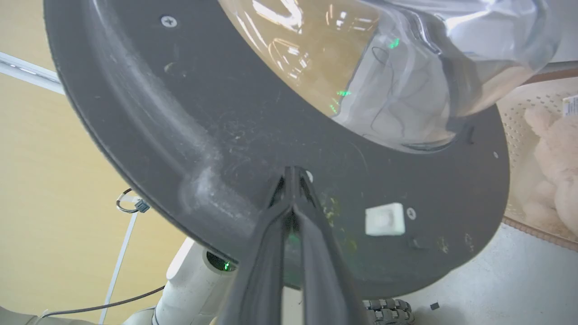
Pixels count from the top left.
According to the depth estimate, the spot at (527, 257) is 37.3 centimeters from the camera.
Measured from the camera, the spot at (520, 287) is 36.8 centimeters away.
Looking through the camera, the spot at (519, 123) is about 39.7 centimeters away.
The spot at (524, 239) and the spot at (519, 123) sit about 21.6 centimeters from each other.
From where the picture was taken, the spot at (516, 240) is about 39.6 centimeters away.
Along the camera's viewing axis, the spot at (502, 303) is 38.1 centimeters out.
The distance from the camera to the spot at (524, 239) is 38.5 centimeters.
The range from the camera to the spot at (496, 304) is 38.6 centimeters.
